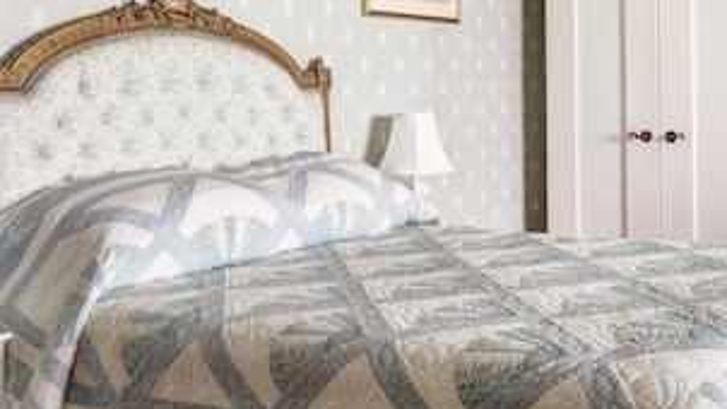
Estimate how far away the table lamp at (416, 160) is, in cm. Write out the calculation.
Endpoints: (420, 110), (420, 199)
Real span ≈ 34.7 cm
Span in the image = 199 − 110 = 89 px
Focal length ≈ 1000 px
Depth = focal length × real span / span in the image = 1000 × 34.7 / 89 = 389.9 cm
